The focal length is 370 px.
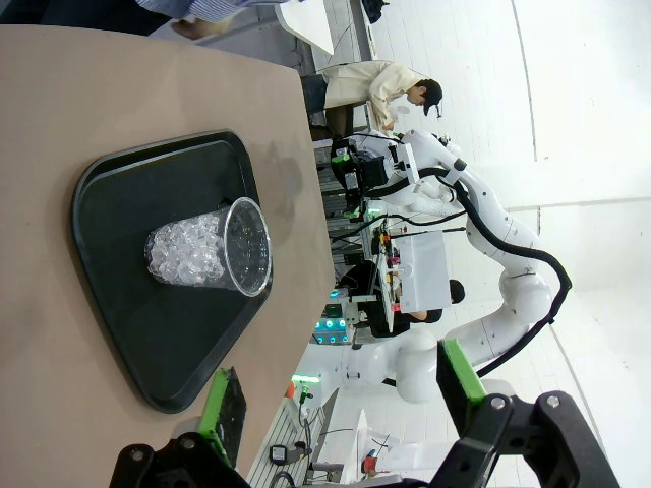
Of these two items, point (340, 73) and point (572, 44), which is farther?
point (572, 44)

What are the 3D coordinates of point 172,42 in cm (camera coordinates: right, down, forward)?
(-19.9, -27.3, 36.3)

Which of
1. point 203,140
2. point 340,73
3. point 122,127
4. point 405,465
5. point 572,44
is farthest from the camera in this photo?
point 572,44

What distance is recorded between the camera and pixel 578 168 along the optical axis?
3.675 metres

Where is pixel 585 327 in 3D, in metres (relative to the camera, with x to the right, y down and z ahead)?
(2.862, 0.728, 3.456)

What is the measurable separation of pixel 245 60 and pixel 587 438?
2.179 ft

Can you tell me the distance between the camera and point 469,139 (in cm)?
396.2

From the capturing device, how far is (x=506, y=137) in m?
3.820

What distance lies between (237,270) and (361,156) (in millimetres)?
411

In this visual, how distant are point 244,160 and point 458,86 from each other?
401.9 centimetres

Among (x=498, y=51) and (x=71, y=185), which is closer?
(x=71, y=185)

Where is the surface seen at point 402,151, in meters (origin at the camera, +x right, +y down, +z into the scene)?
(0.133, -0.218, 0.684)

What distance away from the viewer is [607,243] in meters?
3.849

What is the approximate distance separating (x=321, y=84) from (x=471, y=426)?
247.2 cm

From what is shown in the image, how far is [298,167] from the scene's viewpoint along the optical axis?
807mm

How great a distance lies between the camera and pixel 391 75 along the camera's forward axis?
2.180 m

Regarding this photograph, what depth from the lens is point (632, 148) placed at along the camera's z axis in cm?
332.5

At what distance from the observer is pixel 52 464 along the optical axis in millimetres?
197

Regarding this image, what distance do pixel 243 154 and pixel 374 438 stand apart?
44.09 inches

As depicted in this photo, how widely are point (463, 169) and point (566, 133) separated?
3.963 metres

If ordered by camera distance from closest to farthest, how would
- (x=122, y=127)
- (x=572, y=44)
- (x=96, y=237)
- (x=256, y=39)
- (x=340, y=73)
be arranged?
1. (x=96, y=237)
2. (x=122, y=127)
3. (x=340, y=73)
4. (x=256, y=39)
5. (x=572, y=44)

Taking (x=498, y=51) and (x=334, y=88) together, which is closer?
(x=334, y=88)

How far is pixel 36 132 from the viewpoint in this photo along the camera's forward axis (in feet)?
0.676
